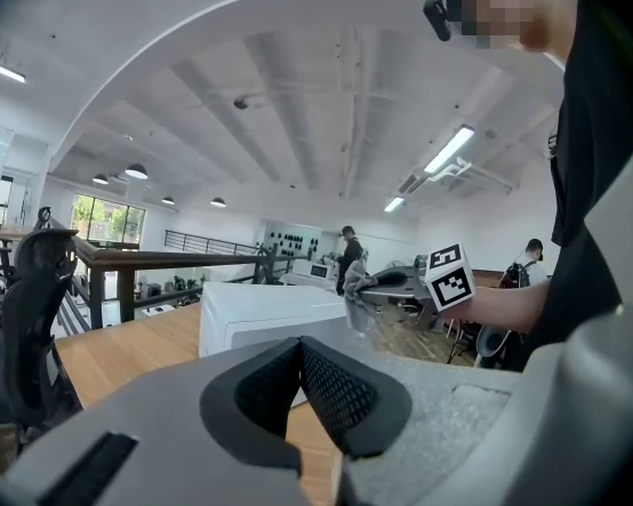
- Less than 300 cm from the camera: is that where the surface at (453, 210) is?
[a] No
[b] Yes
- a
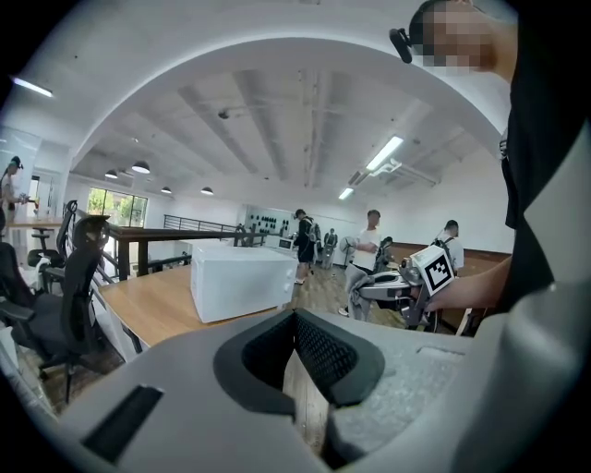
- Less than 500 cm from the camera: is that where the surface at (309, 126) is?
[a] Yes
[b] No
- a
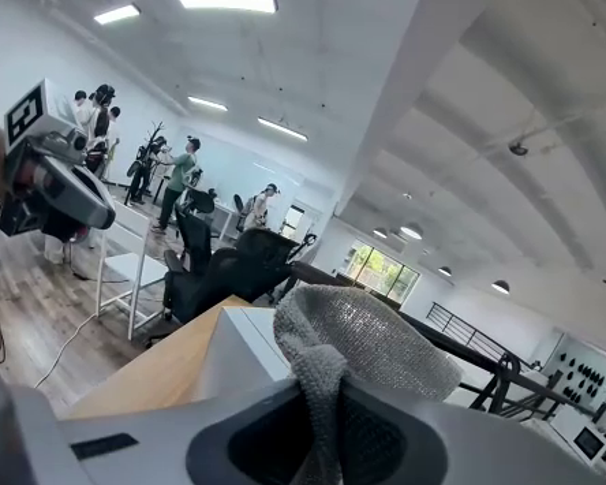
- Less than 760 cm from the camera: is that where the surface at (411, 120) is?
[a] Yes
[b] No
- a
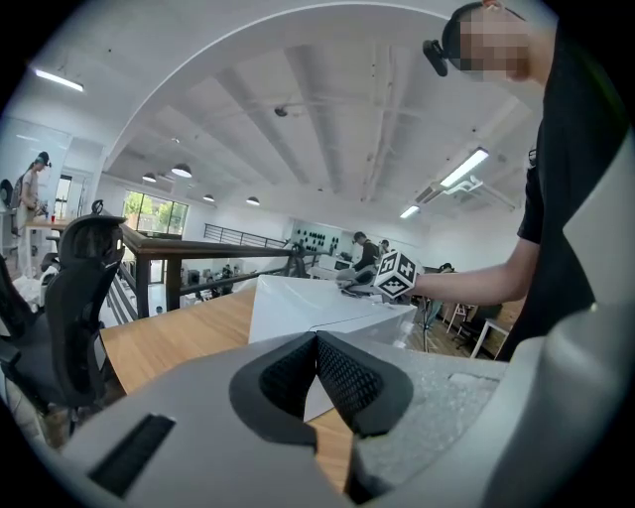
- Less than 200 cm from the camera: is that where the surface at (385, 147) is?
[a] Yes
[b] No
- b
